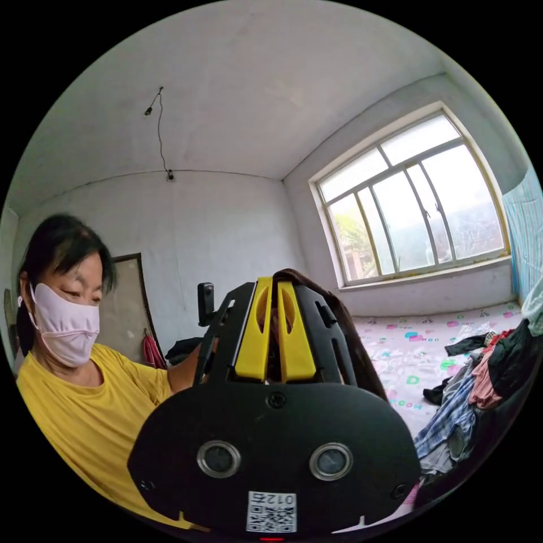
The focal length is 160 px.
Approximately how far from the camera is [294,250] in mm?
3290

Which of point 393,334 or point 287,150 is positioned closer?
point 393,334

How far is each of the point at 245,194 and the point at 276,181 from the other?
1.004 metres

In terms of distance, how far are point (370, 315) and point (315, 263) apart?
1463mm

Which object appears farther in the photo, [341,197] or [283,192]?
[283,192]

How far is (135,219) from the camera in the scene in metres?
1.847

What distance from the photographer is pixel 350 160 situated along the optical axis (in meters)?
2.241

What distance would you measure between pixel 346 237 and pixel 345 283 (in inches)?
33.94

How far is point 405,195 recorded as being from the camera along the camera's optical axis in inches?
67.79

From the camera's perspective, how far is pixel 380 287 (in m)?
2.172

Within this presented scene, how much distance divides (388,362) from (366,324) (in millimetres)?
1059

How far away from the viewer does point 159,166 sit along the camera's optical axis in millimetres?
1947

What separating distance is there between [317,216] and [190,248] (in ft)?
7.889

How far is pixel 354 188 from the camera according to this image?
239.6 centimetres

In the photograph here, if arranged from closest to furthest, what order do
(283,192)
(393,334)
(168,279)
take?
(393,334)
(168,279)
(283,192)

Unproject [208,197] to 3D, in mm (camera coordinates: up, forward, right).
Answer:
(1436, 2521, -1167)

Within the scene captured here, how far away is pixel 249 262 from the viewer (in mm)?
2744

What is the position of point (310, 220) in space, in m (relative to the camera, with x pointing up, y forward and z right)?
(1.171, 3.121, 0.773)

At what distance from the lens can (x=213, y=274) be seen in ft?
7.845

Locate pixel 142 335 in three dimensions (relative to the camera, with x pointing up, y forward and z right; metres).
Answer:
(-0.841, 1.716, -1.871)

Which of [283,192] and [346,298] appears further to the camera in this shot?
[283,192]

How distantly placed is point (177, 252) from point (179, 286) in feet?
1.712

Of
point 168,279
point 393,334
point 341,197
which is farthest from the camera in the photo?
point 341,197
